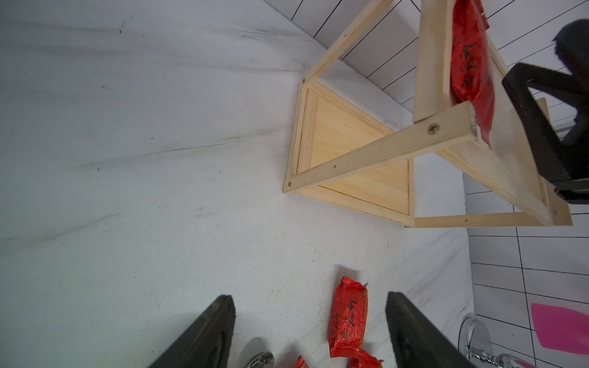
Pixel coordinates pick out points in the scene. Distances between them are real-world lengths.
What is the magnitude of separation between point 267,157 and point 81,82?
0.634ft

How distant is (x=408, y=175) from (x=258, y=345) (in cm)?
39.9

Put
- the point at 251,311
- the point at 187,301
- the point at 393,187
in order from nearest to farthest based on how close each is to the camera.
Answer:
the point at 187,301 → the point at 251,311 → the point at 393,187

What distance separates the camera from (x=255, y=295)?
9.99 inches

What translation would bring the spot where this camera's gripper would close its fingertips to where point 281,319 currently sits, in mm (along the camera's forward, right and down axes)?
(173, -31, 113)

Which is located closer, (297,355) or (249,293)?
(249,293)

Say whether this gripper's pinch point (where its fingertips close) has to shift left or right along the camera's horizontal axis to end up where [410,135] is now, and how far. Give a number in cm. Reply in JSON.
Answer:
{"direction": "right", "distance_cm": 7.3}

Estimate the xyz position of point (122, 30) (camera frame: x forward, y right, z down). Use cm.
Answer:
(21.9, -19.4, -15.3)

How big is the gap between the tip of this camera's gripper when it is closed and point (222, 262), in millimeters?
175

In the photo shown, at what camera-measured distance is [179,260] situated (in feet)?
0.710

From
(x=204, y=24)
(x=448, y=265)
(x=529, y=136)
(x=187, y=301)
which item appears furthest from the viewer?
(x=448, y=265)

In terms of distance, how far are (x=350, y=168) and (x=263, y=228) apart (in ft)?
0.473

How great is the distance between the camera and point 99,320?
0.178m

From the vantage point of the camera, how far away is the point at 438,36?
14.3 centimetres

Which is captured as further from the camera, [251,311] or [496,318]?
[496,318]

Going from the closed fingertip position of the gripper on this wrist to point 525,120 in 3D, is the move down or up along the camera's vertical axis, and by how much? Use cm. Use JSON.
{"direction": "up", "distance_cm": 8.2}

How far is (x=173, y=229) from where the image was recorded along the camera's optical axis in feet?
0.713

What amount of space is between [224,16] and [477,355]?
82.5 centimetres

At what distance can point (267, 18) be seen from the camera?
330 millimetres

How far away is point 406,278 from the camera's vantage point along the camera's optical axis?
0.427 m

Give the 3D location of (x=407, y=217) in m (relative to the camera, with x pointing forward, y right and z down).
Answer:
(0.420, 0.208, 0.062)

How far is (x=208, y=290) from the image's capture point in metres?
0.227

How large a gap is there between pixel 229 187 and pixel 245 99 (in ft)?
0.390

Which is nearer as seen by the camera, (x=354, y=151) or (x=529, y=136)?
(x=529, y=136)

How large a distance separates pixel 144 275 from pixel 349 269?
0.277 m

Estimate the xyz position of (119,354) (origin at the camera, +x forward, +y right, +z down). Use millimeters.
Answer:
(182, -164, 140)

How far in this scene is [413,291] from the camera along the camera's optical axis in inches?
17.13
